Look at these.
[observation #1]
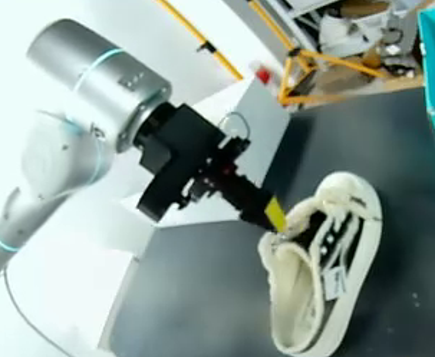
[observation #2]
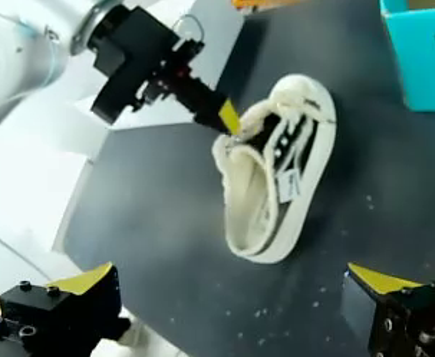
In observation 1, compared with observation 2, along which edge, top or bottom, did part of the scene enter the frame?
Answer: top
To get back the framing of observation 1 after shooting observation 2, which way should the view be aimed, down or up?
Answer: up
